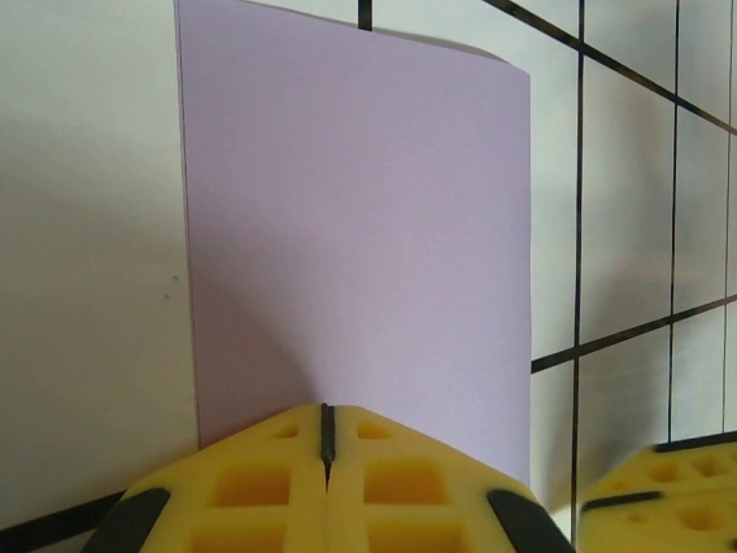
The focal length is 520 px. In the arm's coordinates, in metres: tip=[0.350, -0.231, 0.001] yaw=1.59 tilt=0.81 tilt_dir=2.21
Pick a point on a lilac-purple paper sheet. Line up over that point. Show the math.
Lilac-purple paper sheet: pixel (357, 160)
Where the gripper would land: (327, 431)
Offset right in the picture ~ 0.004 m
Offset up in the picture ~ 0.050 m
Picture right, in the arm's axes = (cos(yaw), sin(yaw)) = (cos(1.59), sin(1.59)) = (-0.019, 1.000)
Picture up, in the arm's axes = (-sin(yaw), cos(yaw)) = (-1.000, -0.019)
Move = offset right * picture right + offset up * picture up = 0.004 * (-0.019, 1.000) + 0.050 * (-1.000, -0.019) = (-0.050, 0.003) m
Goal = tip + move = (0.350, -0.231) + (-0.050, 0.003) = (0.300, -0.228) m
Distance to move = sqrt((-0.050)**2 + 0.003**2) = 0.050 m
Lined up already (within 0.02 m)? 0.050 >= 0.02, so no
